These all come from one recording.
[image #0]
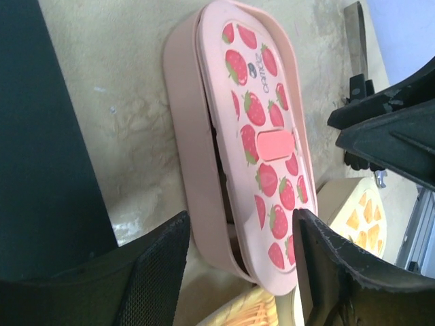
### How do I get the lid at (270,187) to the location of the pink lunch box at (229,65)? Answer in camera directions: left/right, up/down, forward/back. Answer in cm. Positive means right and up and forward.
[-2.4, 7.2, -1.6]

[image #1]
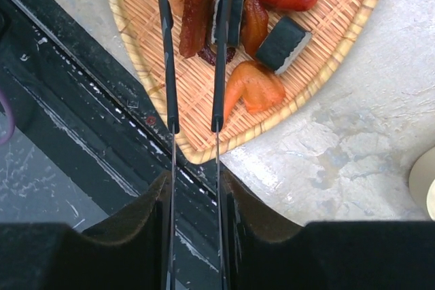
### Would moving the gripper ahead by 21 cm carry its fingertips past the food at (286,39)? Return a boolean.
true

